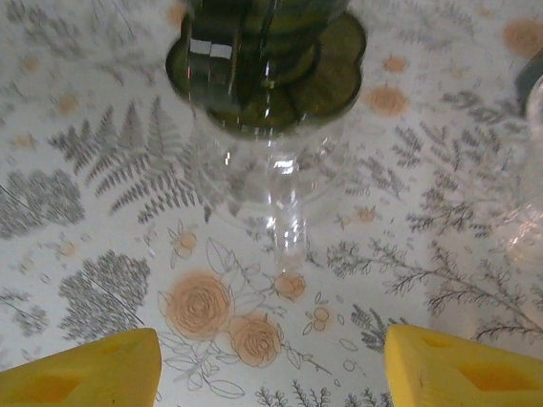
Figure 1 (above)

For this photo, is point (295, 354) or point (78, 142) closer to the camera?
Point (295, 354).
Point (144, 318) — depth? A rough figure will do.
23 cm.
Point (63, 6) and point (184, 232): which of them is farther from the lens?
Point (63, 6).
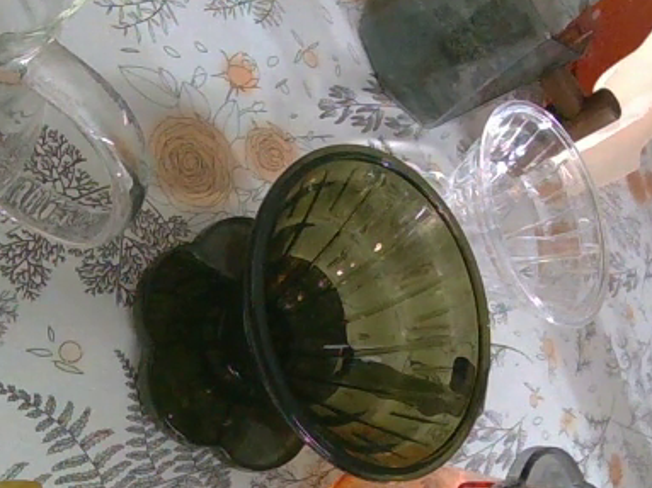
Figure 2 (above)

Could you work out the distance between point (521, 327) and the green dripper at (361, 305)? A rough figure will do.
18 cm.
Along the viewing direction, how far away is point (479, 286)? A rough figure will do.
24 cm.
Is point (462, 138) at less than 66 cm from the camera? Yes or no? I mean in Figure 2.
Yes.
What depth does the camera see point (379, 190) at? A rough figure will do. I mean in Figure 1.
26 cm.
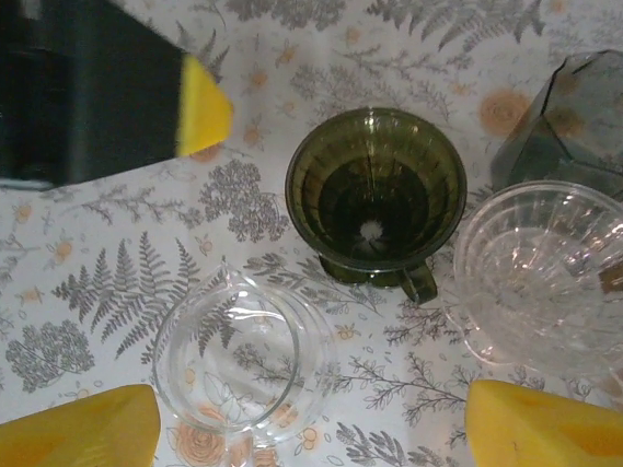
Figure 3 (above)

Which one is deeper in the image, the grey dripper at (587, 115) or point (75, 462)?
The grey dripper at (587, 115).
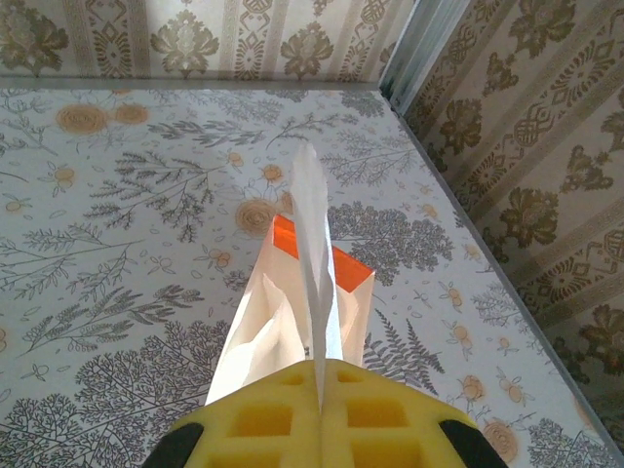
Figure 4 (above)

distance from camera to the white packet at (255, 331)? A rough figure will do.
16 cm.
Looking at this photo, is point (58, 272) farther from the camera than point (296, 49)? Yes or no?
No.
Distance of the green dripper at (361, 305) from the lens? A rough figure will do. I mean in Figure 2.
26 cm.
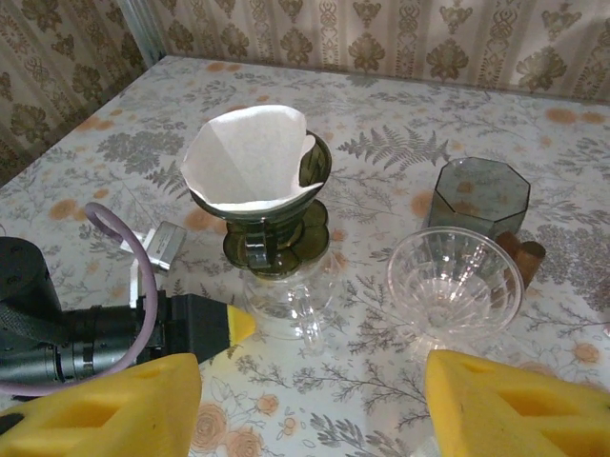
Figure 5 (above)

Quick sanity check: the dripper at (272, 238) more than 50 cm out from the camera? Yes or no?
No.
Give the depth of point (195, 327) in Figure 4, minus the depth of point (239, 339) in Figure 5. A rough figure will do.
-6 cm.
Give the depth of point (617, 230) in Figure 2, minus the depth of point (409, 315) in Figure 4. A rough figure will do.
22 cm.
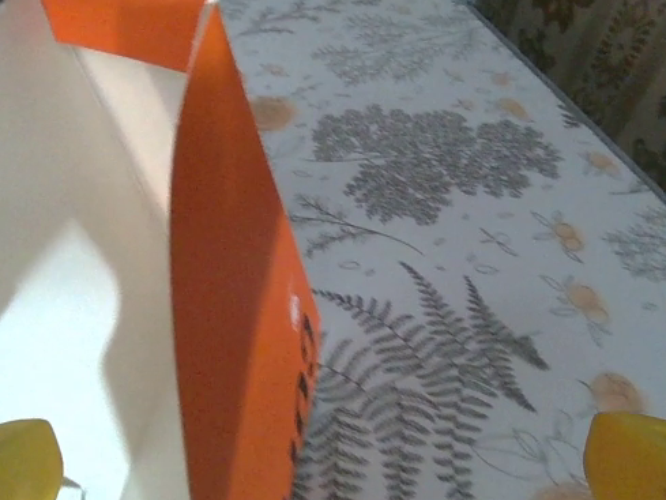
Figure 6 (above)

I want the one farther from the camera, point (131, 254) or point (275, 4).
Point (275, 4).
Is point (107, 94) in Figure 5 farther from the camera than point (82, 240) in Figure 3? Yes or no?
Yes.
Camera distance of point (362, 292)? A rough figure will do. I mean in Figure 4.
17 cm.
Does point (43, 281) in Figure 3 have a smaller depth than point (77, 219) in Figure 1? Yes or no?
No.
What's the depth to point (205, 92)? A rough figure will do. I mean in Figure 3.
16 cm.
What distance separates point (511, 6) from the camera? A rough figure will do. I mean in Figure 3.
38 cm.
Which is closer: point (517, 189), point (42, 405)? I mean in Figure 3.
Point (517, 189).
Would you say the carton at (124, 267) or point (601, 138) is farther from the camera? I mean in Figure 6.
Point (601, 138).
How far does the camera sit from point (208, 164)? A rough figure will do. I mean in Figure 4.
35 cm.
